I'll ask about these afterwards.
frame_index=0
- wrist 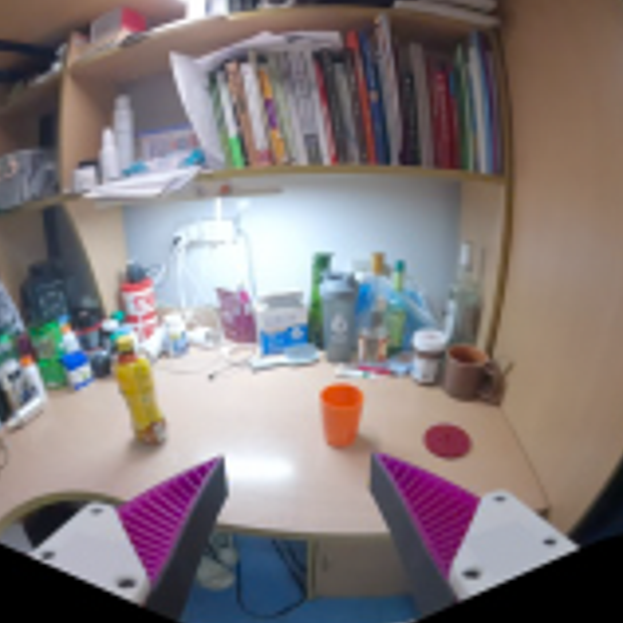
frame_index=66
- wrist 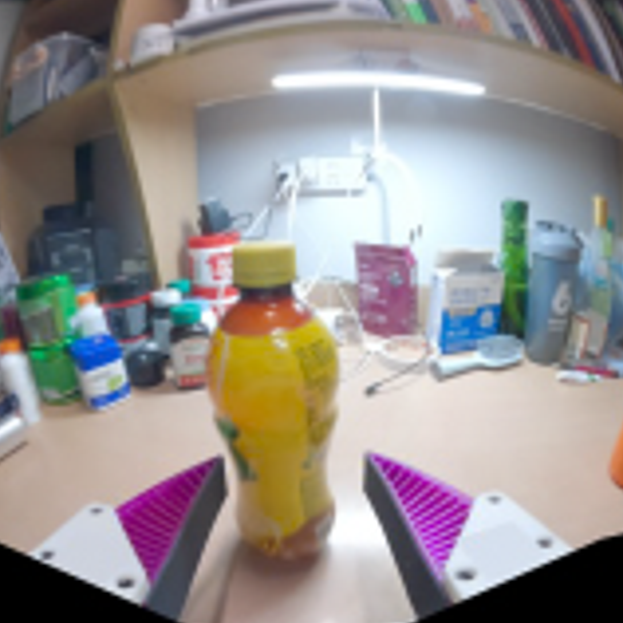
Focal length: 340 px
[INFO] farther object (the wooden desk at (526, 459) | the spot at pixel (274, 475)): The wooden desk at (526, 459)
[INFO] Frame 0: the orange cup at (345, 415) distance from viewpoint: 21.4 inches
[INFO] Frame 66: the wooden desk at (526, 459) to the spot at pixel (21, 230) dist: 37.9 inches
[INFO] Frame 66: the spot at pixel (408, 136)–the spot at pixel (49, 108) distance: 28.0 inches
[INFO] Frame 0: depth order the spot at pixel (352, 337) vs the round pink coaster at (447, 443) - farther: The spot at pixel (352, 337)
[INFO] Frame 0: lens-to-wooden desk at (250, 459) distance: 21.6 inches
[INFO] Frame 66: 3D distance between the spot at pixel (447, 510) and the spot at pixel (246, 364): 3.8 inches
